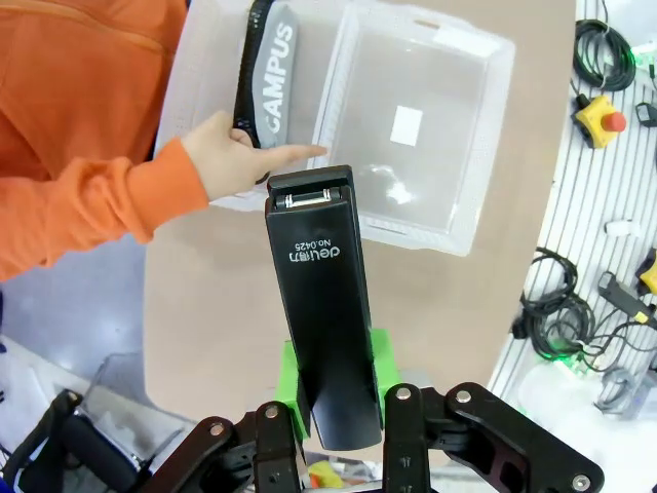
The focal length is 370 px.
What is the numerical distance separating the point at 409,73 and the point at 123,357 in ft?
4.988

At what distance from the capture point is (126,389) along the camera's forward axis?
1440 mm

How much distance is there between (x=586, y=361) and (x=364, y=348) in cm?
78.4

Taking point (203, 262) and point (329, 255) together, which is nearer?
point (329, 255)

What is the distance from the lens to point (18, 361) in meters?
1.462

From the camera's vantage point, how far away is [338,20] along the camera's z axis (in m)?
0.433

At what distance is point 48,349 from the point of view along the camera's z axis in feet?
4.731

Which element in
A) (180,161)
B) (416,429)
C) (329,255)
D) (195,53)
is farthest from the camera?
(195,53)

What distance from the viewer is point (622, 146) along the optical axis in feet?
1.836

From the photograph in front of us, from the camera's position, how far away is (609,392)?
0.655 metres

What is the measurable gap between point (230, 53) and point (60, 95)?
0.250m

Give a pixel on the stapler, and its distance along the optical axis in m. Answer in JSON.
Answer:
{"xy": [319, 298], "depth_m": 0.128}

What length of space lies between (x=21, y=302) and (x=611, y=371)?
2.263 metres

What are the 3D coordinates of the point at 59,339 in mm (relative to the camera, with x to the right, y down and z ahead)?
(-1239, 401, 1428)

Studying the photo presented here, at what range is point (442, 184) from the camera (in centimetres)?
51.0

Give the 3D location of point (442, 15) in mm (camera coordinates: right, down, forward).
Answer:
(167, -326, 418)

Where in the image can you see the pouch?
[268,73]

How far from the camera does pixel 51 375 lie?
147.3 centimetres

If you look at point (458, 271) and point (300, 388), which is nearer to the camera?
point (300, 388)
